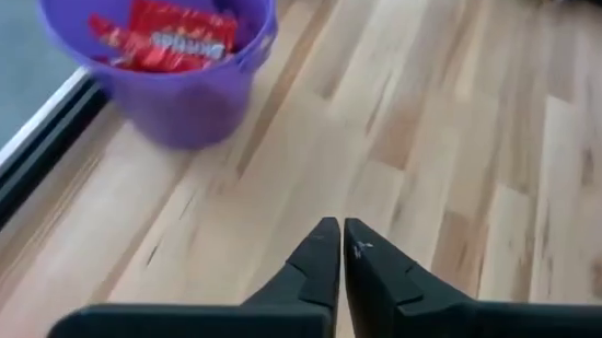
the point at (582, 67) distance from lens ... 42.7 centimeters.
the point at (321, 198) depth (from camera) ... 30.8 centimeters.
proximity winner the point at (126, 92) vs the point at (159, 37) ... The point at (126, 92).
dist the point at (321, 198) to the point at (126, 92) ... 16.9 centimeters.
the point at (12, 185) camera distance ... 26.6 centimeters.
